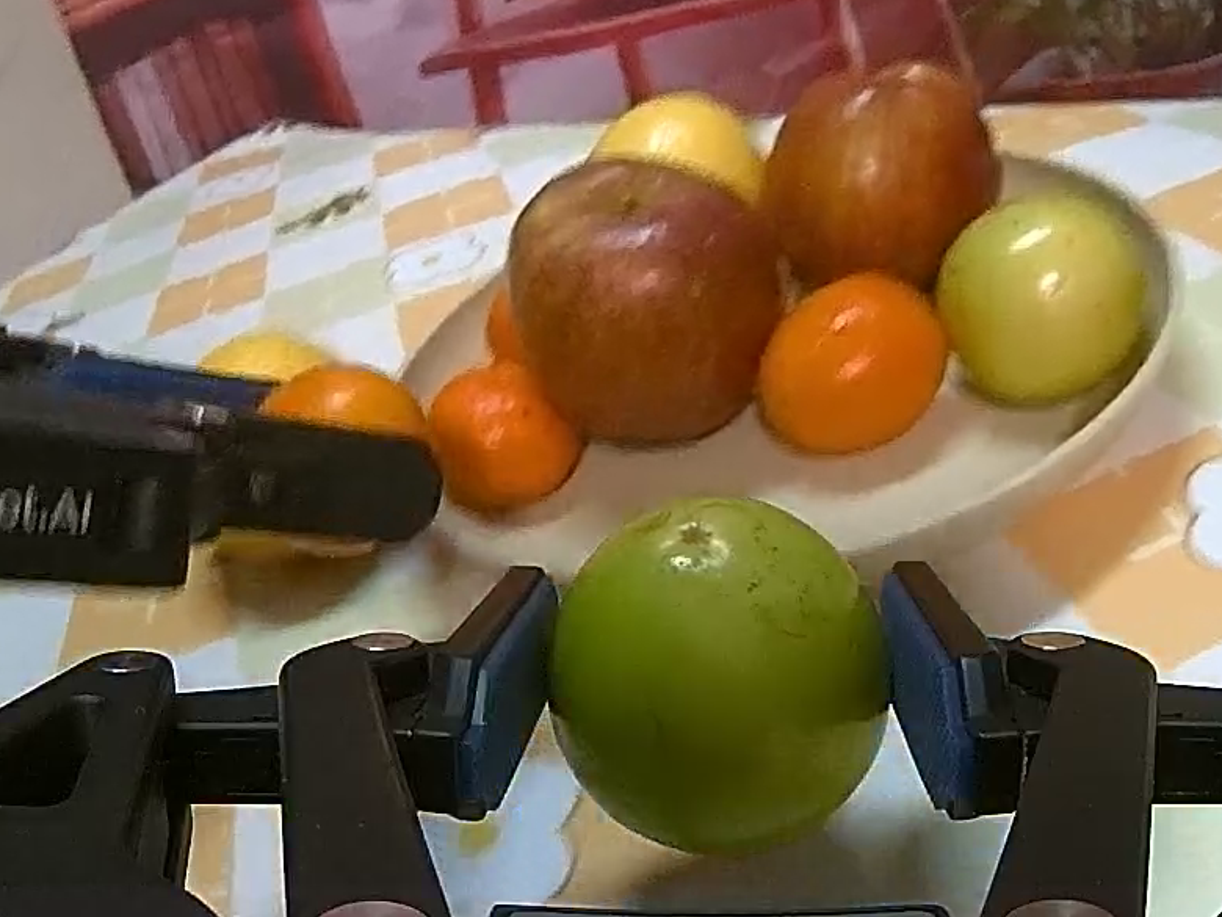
The way the green apple at 715,679 must go, vertically in the frame, to land at the tangerine at 854,359 is up.
With the camera unmoved, the horizontal direction the tangerine at 854,359 must move in to be centred is left.
Compared with the tangerine at 854,359, the green apple at 715,679 is, in distance from the camera, closer.
